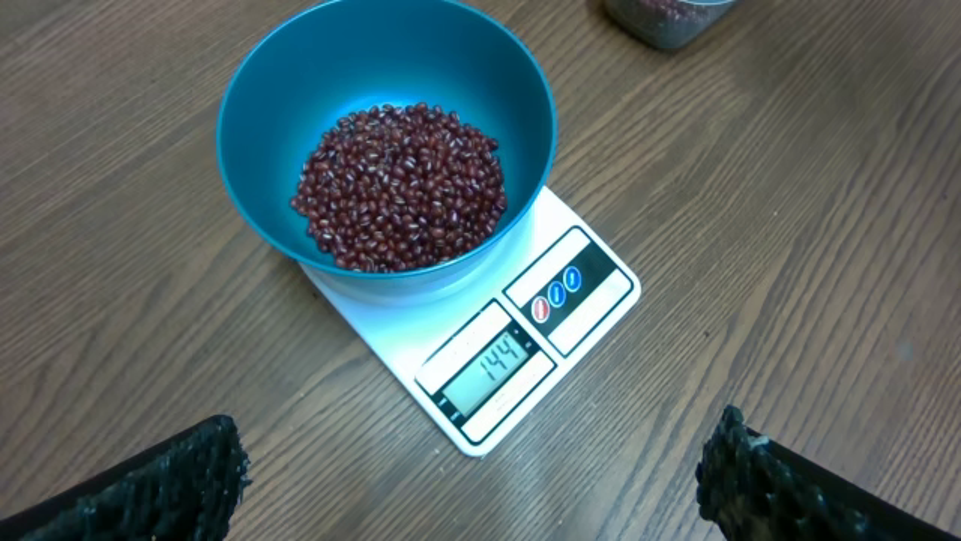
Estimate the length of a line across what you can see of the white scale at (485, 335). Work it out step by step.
Real size ~ 15.2 cm
Opposite edges: (388, 366), (568, 208)
Size in pixels = sqrt((568 - 388)**2 + (366 - 208)**2) = 240 px
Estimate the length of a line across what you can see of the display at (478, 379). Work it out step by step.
Real size ~ 5.2 cm
Opposite edges: (454, 404), (517, 341)
Size in pixels = sqrt((517 - 454)**2 + (404 - 341)**2) = 89 px
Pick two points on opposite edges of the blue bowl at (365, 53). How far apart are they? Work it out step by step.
Real size ~ 16.4 cm
Opposite edges: (218, 139), (556, 139)
Size in pixels = 556 - 218 = 338 px
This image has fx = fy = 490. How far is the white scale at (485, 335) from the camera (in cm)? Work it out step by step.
Distance from the camera = focal length * real size / size in pixels = 490 * 15.2 / 240 = 31.0 cm
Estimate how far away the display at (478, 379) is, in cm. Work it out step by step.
Distance from the camera = focal length * real size / size in pixels = 490 * 5.2 / 89 = 28.6 cm
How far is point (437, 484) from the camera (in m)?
0.28
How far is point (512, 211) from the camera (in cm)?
27.8
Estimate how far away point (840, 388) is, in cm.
30.9
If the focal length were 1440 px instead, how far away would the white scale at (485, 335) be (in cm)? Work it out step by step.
Distance from the camera = focal length * real size / size in pixels = 1440 * 15.2 / 240 = 91.2 cm
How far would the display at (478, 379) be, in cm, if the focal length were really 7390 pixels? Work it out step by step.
Distance from the camera = focal length * real size / size in pixels = 7390 * 5.2 / 89 = 431.8 cm
